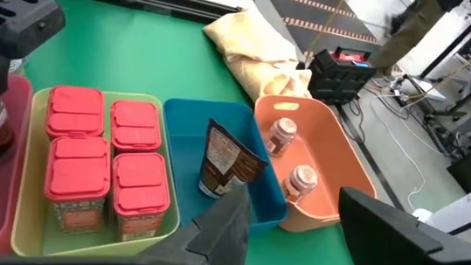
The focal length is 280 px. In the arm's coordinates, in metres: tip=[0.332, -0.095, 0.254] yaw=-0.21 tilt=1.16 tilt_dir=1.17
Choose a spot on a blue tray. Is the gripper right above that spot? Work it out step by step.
Blue tray: pixel (184, 130)
Spot straight below the gripper: below the image
Error right in the image ≈ -0.049 m
Error up in the image ≈ 0.244 m
Image right, in the arm's axes = (cos(yaw), sin(yaw)) = (cos(-0.21), sin(-0.21)) = (0.978, -0.208)
Image up, in the arm's axes = (-sin(yaw), cos(yaw)) = (0.208, 0.978)
Move = error right × image right + error up × image up = -0.049 × (0.978, -0.208) + 0.244 × (0.208, 0.978) = (0.003, 0.249) m
Goal = tip + move = (0.332, -0.095) + (0.003, 0.249) = (0.335, 0.154) m
Length of the move = √(0.003² + 0.249²) = 0.249 m
Lined up (within 0.02 m)? 0.249 ≥ 0.02, so no
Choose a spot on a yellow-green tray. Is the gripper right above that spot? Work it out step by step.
Yellow-green tray: pixel (38, 140)
Spot straight below the gripper: below the image
Error right in the image ≈ -0.178 m
Error up in the image ≈ 0.135 m
Image right, in the arm's axes = (cos(yaw), sin(yaw)) = (cos(-0.21), sin(-0.21)) = (0.978, -0.208)
Image up, in the arm's axes = (-sin(yaw), cos(yaw)) = (0.208, 0.978)
Move = error right × image right + error up × image up = -0.178 × (0.978, -0.208) + 0.135 × (0.208, 0.978) = (-0.146, 0.169) m
Goal = tip + move = (0.332, -0.095) + (-0.146, 0.169) = (0.186, 0.074) m
Length of the move = √((-0.146)² + 0.169²) = 0.223 m
Lined up (within 0.02 m)? 0.223 ≥ 0.02, so no
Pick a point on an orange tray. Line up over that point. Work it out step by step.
Orange tray: pixel (337, 156)
Spot straight below the gripper: below the image
Error right in the image ≈ 0.189 m
Error up in the image ≈ 0.249 m
Image right, in the arm's axes = (cos(yaw), sin(yaw)) = (cos(-0.21), sin(-0.21)) = (0.978, -0.208)
Image up, in the arm's axes = (-sin(yaw), cos(yaw)) = (0.208, 0.978)
Move = error right × image right + error up × image up = 0.189 × (0.978, -0.208) + 0.249 × (0.208, 0.978) = (0.237, 0.204) m
Goal = tip + move = (0.332, -0.095) + (0.237, 0.204) = (0.569, 0.109) m
Length of the move = √(0.237² + 0.204²) = 0.313 m
Lined up before the move (within 0.02 m)? 0.313 ≥ 0.02, so no
